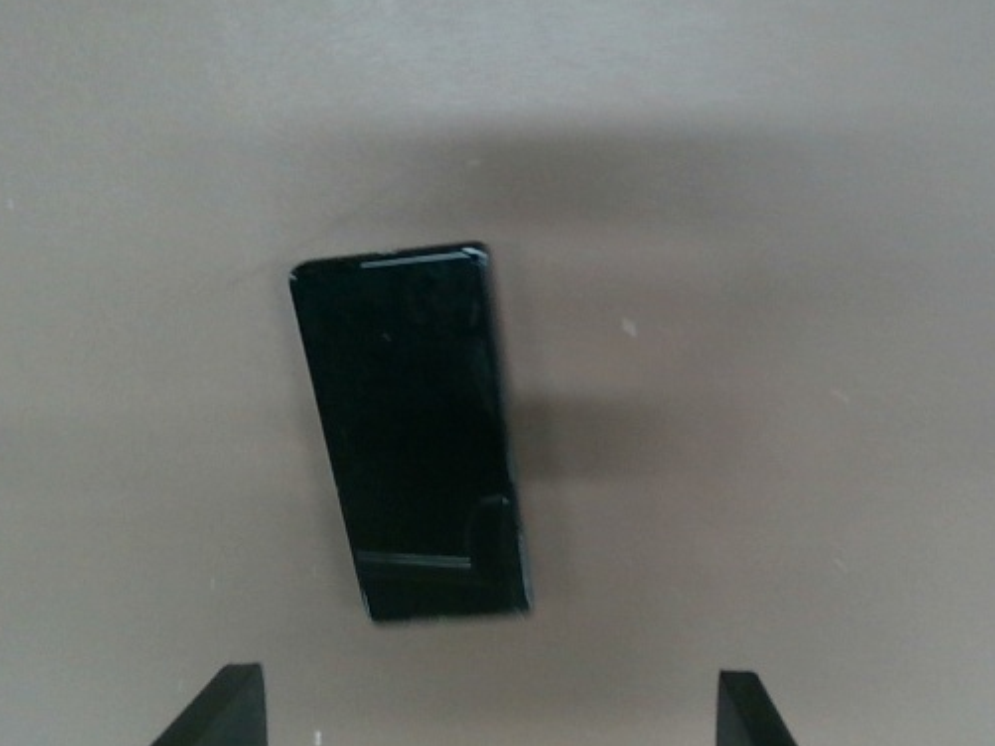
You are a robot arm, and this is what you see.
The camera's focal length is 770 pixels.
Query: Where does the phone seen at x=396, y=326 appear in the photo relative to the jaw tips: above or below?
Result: above
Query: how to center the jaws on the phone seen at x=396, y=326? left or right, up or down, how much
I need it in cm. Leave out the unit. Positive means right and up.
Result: -4.4, +7.5
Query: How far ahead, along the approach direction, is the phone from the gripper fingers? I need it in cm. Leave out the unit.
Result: 12.6
